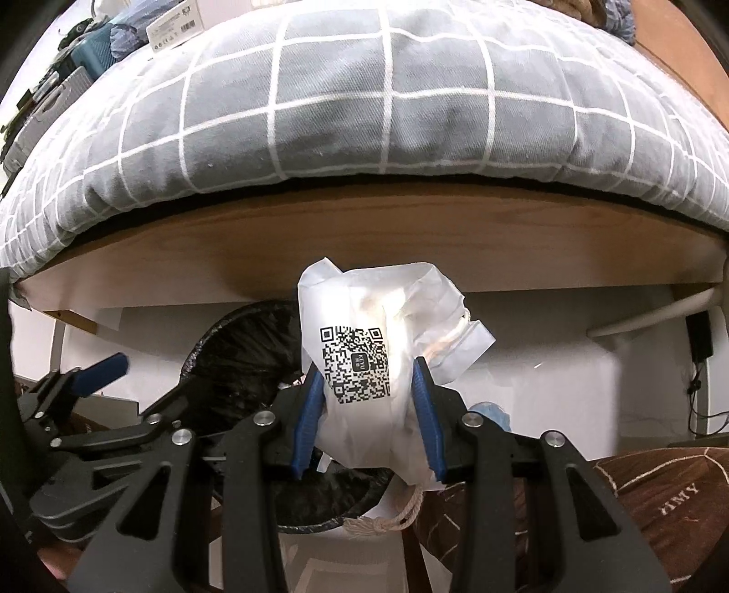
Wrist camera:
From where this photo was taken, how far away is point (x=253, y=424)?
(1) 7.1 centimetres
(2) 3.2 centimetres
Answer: 1
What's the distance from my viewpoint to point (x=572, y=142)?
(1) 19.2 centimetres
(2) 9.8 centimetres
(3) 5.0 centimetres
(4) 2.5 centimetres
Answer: 2
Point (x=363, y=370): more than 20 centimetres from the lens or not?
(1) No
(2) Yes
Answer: 1
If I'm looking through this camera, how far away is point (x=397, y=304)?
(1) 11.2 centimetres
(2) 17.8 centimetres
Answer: 1
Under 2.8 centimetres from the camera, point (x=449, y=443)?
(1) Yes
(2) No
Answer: 2
